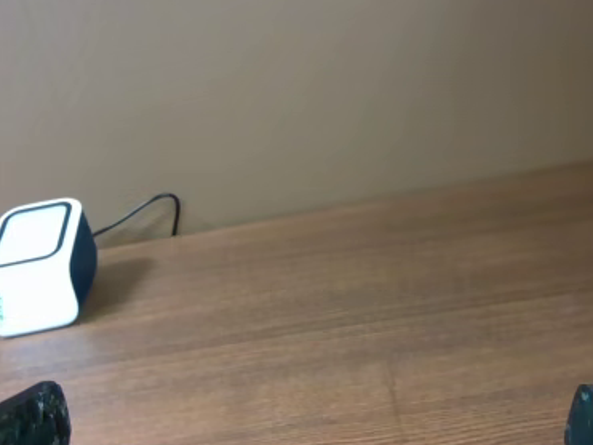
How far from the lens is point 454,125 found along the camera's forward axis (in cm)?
60.7

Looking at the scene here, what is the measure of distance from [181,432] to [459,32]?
1.589ft

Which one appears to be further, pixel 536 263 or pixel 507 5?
pixel 507 5

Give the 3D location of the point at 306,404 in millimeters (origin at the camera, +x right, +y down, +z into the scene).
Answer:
(7, 123, 353)

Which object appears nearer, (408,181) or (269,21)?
(269,21)

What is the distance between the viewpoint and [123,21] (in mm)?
547

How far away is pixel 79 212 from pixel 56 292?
0.297 ft

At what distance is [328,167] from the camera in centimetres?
62.2

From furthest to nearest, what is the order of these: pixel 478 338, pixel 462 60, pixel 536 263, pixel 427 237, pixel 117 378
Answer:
pixel 462 60 → pixel 427 237 → pixel 536 263 → pixel 117 378 → pixel 478 338

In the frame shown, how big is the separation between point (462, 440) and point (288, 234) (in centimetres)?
33.2

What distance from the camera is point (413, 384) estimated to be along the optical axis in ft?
1.148

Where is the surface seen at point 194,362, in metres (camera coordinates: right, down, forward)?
(-0.081, 0.111, 0.417)

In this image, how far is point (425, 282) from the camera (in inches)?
18.06

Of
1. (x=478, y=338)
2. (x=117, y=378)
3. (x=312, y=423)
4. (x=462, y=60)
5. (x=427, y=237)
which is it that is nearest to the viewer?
(x=312, y=423)

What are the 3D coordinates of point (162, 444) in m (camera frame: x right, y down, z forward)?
(-0.088, 0.146, 0.345)

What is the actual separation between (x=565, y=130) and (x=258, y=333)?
44.9cm

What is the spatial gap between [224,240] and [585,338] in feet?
1.265

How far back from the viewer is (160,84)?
1.887 ft

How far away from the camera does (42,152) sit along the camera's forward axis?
60.3 centimetres

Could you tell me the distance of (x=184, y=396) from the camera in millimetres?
383

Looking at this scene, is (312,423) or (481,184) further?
(481,184)

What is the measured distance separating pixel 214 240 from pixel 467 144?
323 millimetres

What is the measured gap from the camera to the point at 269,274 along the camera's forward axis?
520 mm
